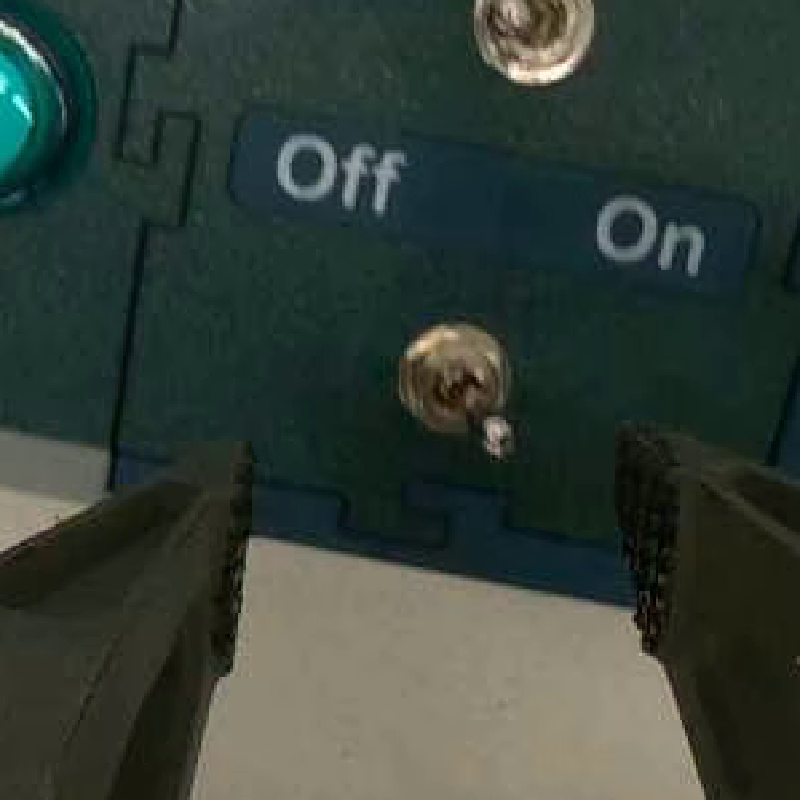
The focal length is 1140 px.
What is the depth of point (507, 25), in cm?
15.7
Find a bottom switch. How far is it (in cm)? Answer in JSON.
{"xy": [456, 386], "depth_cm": 16.8}
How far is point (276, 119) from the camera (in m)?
0.16
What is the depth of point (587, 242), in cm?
16.4
